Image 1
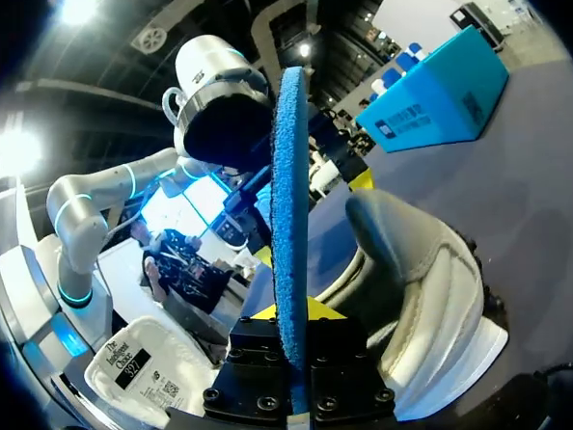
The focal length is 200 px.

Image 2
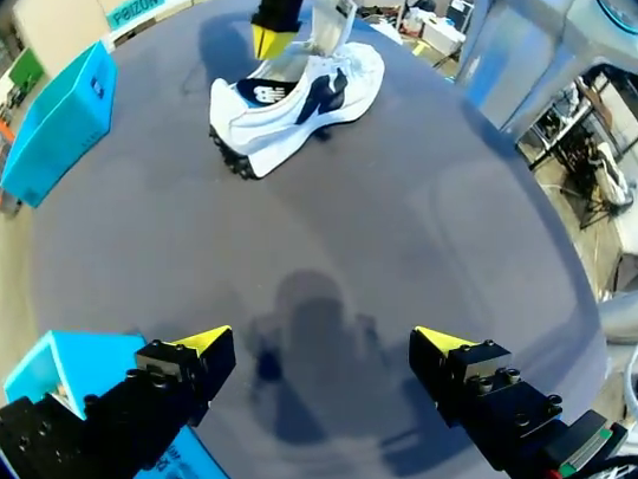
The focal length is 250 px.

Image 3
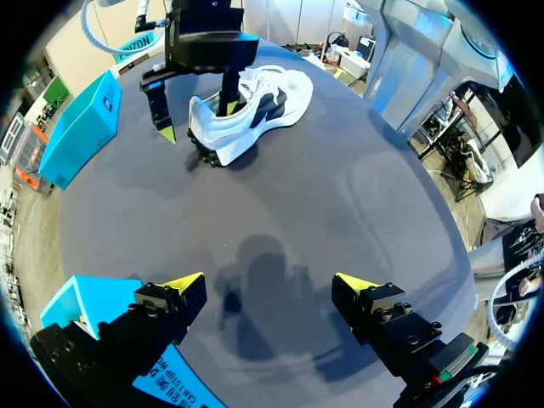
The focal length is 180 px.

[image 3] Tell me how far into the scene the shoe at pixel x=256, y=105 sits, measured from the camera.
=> 0.8 ft
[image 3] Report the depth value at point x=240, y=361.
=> 0.6 ft
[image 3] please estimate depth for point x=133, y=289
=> 0.6 ft
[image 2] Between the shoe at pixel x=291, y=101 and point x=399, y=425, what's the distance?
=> 1.2 ft
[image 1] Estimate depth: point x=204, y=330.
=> 7.4 ft
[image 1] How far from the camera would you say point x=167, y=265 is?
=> 4.2 ft
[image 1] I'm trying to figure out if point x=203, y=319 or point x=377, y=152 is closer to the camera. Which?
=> point x=377, y=152
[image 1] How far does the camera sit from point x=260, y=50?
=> 14.1 ft
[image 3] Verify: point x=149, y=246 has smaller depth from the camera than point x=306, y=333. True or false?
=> false
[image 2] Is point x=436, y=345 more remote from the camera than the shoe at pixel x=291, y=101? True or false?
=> false
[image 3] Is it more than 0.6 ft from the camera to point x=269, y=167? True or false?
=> true
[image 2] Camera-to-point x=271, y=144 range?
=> 0.9 ft
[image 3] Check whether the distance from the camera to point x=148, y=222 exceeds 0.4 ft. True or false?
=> true
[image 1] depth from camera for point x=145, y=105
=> 11.3 ft
